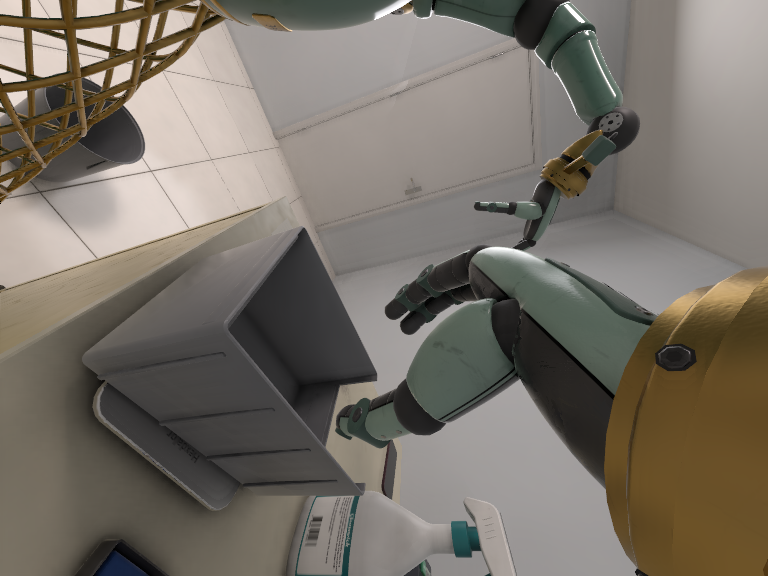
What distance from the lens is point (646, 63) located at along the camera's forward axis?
1.758m

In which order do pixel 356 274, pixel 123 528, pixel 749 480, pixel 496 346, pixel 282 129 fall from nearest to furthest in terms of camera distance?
pixel 749 480 → pixel 496 346 → pixel 123 528 → pixel 282 129 → pixel 356 274

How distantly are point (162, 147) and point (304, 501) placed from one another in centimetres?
161.3

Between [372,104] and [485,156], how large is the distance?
0.988 meters

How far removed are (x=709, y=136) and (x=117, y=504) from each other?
247.9 centimetres

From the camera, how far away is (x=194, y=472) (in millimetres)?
249

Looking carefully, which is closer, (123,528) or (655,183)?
(123,528)

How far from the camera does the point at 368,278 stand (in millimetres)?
2695

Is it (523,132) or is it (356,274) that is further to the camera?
(356,274)

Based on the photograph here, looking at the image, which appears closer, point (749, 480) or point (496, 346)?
point (749, 480)

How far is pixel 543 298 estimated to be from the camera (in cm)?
6.8

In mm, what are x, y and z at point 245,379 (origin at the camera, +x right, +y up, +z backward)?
(-90, -59, -182)

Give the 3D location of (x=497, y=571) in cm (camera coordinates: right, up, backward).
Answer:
(12.0, -30.0, -29.8)

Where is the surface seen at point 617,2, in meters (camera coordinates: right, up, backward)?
(1.478, 1.807, -1.778)

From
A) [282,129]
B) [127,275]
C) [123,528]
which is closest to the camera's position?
[123,528]

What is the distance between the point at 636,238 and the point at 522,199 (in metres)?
0.846

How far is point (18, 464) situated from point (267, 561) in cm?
27.6

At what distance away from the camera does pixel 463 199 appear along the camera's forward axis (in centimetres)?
247.4

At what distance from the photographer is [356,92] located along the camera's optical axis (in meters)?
2.150

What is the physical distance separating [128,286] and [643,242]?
2.566 meters

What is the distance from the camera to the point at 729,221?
146.8 centimetres

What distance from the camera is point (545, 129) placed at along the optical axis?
215.5 cm

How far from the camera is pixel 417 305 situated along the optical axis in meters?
0.165
